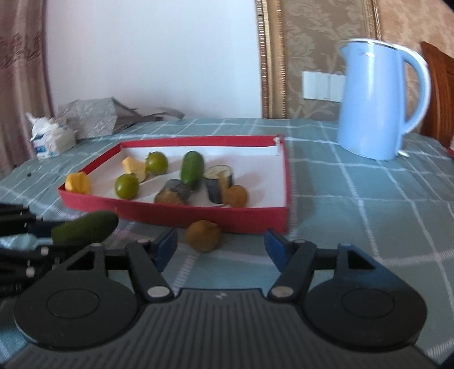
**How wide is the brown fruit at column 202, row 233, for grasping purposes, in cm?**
3 cm

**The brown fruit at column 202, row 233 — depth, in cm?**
18 cm

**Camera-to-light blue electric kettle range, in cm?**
31 cm

